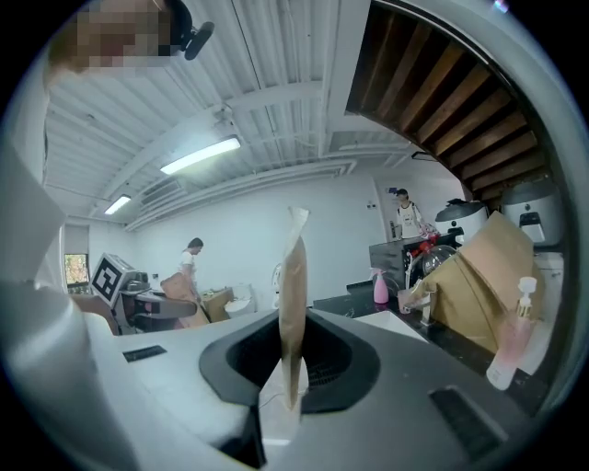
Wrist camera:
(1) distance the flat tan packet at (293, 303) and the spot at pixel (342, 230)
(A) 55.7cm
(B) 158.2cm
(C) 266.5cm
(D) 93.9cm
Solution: C
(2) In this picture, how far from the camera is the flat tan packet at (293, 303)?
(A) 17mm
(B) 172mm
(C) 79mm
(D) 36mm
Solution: C
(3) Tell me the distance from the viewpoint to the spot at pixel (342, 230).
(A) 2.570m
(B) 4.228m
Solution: A
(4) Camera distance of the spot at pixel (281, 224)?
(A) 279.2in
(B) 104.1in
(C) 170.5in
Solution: B
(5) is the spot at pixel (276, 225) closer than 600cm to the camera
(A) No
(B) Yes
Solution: B
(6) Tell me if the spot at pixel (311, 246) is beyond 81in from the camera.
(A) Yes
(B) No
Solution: A
